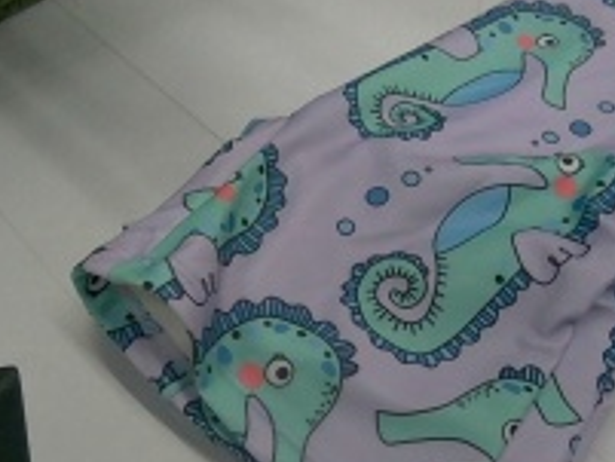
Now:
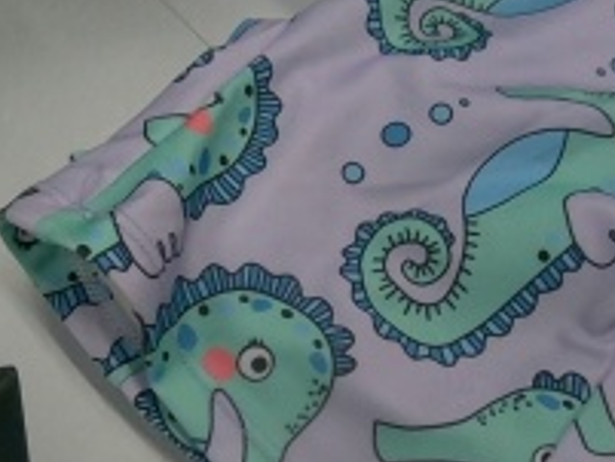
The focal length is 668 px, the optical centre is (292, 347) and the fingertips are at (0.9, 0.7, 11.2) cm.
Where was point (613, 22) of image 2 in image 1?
[541, 106]
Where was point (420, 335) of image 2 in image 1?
[407, 345]
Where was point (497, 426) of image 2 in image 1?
[473, 409]
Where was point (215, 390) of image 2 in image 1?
[249, 395]
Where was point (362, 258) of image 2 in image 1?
[358, 290]
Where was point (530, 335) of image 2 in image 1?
[494, 340]
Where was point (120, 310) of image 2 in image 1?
[169, 339]
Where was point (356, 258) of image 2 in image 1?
[353, 290]
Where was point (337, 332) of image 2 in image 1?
[342, 345]
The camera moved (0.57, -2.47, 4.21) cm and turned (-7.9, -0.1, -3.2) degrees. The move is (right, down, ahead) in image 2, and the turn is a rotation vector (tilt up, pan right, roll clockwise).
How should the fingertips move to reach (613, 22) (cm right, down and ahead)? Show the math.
Same point in image 1: (541, 106)
Lens distortion: small
Without the rotation = (541, 106) rotated by (7.9, 0.1, 3.2) degrees = (574, 11)
Disparity in x = 574 − 613 = -39 px
Pixels from centre = 574 − 292 = 282 px
Depth = (focal length × move right − pixels from centre × move ahead) / disparity = (668 × 0.57 − 282 × 4.21) / (-39) = (380.76 − 1187.22) / (-39) = -806.46 / (-39) = 20.7 cm
Right of the camera ≈ 10.1 cm
Down from the camera ≈ -10.2 cm
From the fingertips = (right, down, depth) − fingertips = (10.1, -10.2, 20.7) − (0.9, 0.7, 11.2) = (9.2, -10.9, 9.5) cm
Would the fingertips close on that exact spot? no
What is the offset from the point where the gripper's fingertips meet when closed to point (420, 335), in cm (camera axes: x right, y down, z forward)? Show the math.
Same point in image 1: (407, 345)
Lens distortion: small
Without the rotation = (407, 345) rotated by (7.9, 0.1, 3.2) degrees = (412, 259)
Disparity in y = 259 − 335 = -76 px
Pixels from centre = 259 − 347 = -88 px
Depth = (focal length × move down − pixels from centre × move ahead) / disparity = (668 × (-2.47) − (-88) × 4.21) / (-76) = (-1649.96 − (-370.48)) / (-76) = -1279.48 / (-76) = 16.8 cm
Right of the camera = (x − centre x) × depth / focal length = (420 − 292) × 16.8 / 668 = 3.2 cm
Down from the camera = (y − centre y) × depth / focal length = (335 − 347) × 16.8 / 668 = -0.3 cm
From the fingertips = (right, down, depth) − fingertips = (3.2, -0.3, 16.8) − (0.9, 0.7, 11.2) = (2.3, -1.0, 5.6) cm
Would the fingertips close on that exact spot? no
